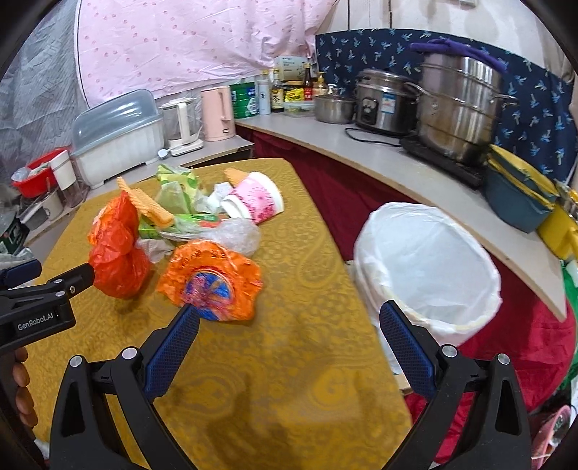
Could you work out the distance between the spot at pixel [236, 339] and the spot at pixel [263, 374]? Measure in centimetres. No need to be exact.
5cm
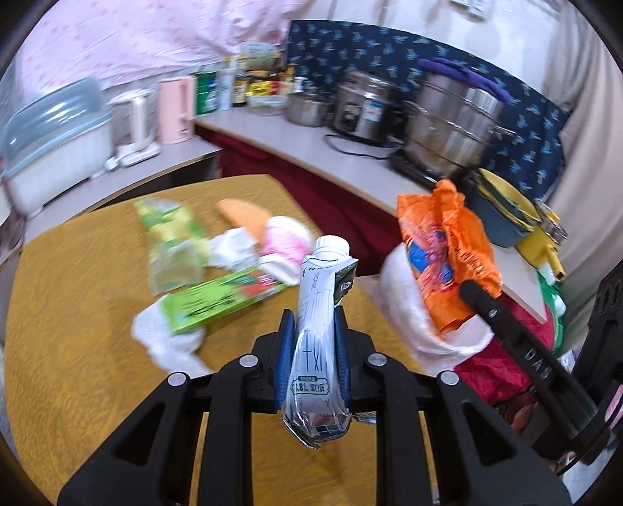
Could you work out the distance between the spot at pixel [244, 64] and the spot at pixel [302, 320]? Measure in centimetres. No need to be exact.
126cm
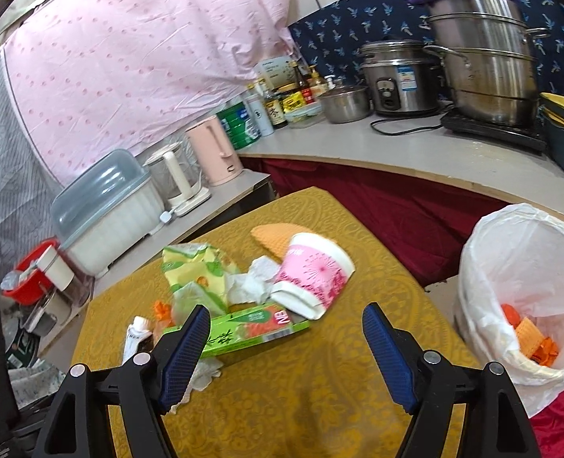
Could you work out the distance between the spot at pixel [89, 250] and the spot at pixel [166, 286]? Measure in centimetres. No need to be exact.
43cm
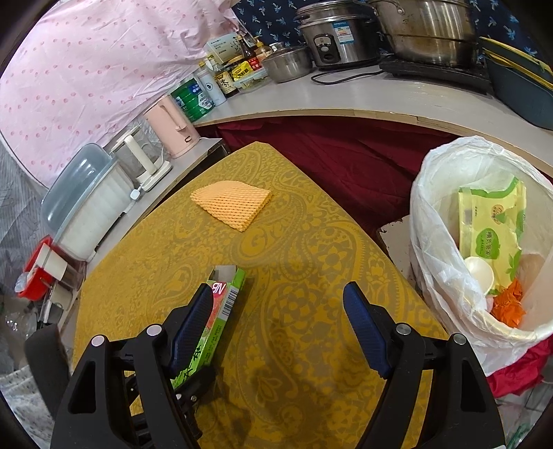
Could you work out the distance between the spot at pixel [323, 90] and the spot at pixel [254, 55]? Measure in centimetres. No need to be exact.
67cm
